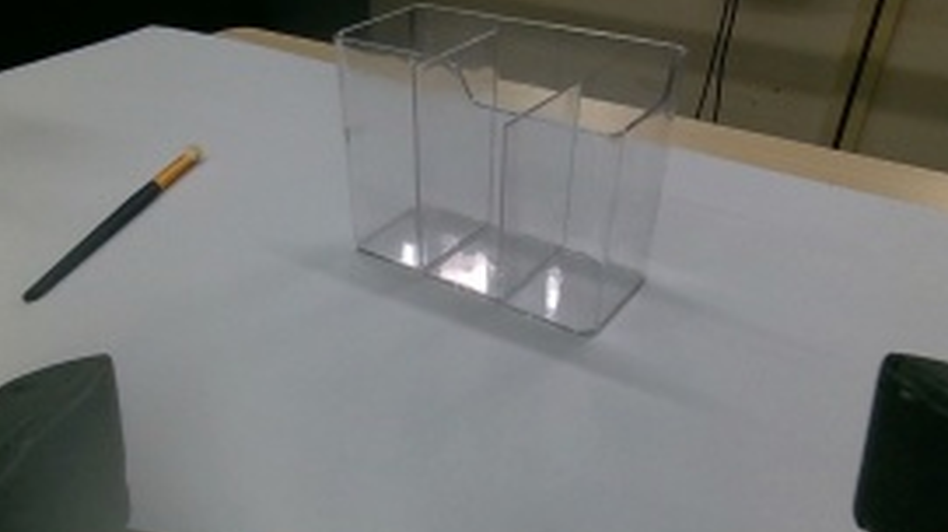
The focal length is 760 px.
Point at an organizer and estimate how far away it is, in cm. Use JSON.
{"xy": [449, 180], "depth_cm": 30.3}
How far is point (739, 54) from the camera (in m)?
1.429
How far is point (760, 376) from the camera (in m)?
0.280
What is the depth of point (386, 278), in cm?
34.2
